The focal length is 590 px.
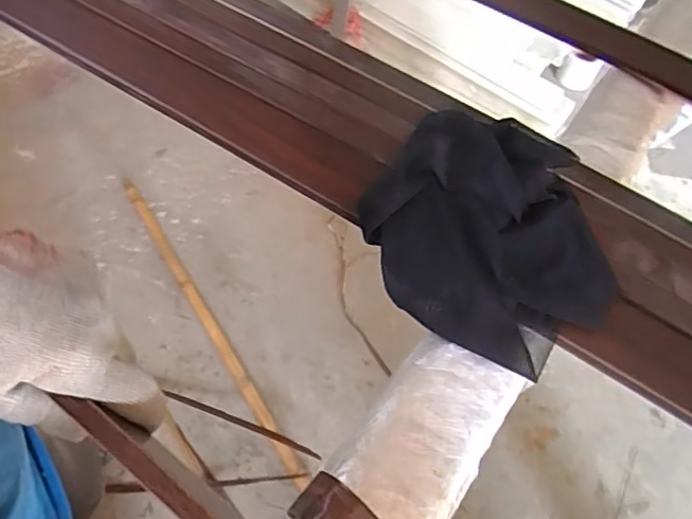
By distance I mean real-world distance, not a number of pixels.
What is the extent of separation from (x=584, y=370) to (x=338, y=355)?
54.8 cm

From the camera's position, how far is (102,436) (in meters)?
0.251

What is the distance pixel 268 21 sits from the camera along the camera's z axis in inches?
19.39

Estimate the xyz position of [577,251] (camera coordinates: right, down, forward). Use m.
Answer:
(0.141, -0.005, 0.363)

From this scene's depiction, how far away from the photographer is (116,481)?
1153 millimetres

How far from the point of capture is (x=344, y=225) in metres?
1.478

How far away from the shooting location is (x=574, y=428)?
4.460ft

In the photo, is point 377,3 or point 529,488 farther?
point 377,3

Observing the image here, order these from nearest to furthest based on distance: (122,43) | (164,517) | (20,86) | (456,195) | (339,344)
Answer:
(456,195), (122,43), (164,517), (339,344), (20,86)

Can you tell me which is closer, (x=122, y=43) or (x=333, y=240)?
(x=122, y=43)

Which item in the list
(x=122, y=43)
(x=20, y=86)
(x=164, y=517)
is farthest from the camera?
(x=20, y=86)

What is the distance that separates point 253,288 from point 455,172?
3.634 feet

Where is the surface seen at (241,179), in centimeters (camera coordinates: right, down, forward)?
(-27.8, -21.2, 157.4)

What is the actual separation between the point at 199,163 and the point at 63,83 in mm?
477

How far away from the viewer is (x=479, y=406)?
1.076 ft

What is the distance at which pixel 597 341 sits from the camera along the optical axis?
1.121 ft

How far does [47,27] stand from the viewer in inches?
17.76

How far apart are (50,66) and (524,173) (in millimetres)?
1699

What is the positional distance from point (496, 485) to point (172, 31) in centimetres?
103.3

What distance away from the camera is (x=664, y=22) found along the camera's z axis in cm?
55.3

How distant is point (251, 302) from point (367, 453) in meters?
1.118

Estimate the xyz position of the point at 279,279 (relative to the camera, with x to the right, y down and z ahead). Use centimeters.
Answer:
(-16.5, 4.8, 146.8)

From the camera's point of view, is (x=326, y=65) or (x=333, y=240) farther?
(x=333, y=240)
